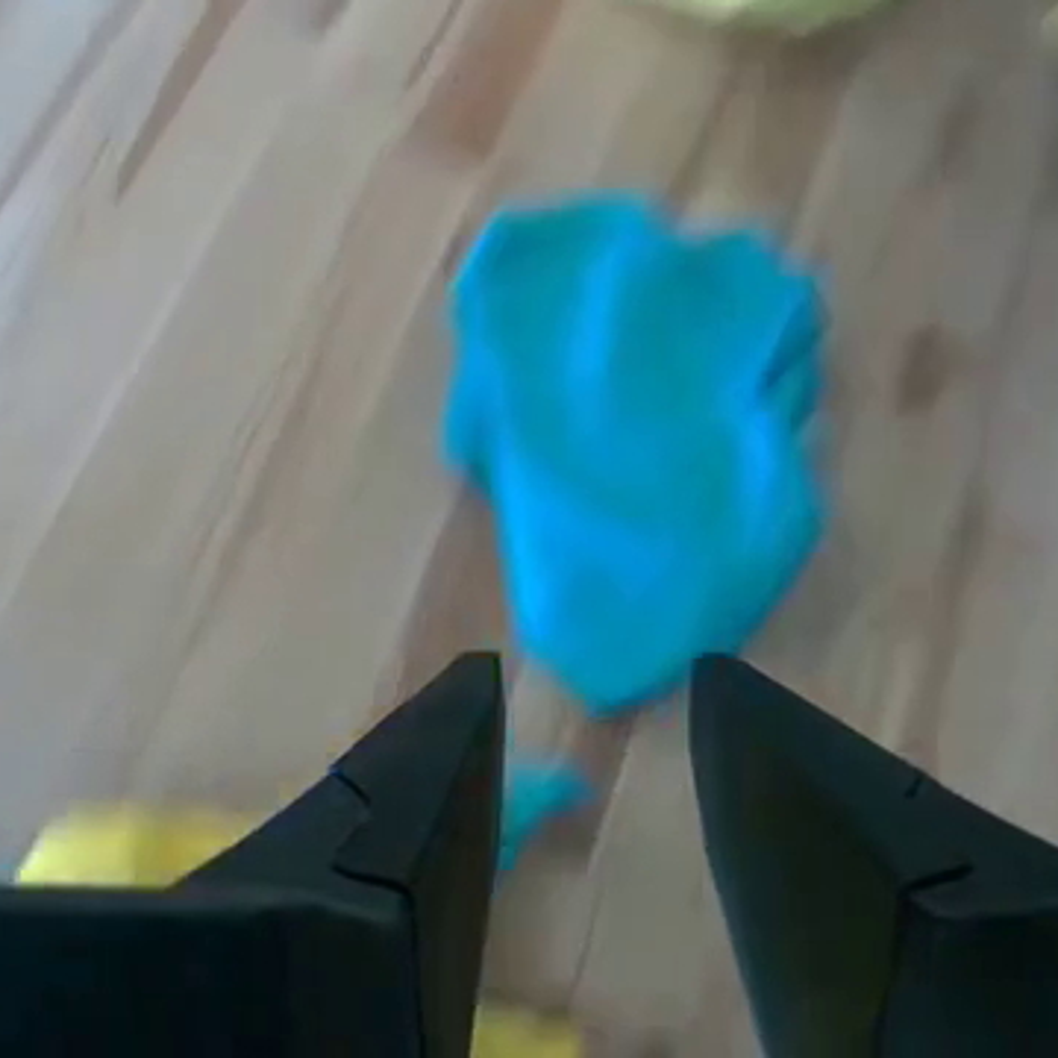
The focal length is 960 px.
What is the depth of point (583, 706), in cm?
33.0
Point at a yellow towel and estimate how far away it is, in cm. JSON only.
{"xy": [107, 847], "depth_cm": 26.2}
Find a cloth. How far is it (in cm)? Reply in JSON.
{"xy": [636, 392], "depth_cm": 34.2}
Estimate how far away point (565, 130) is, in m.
0.409
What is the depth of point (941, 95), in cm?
42.1
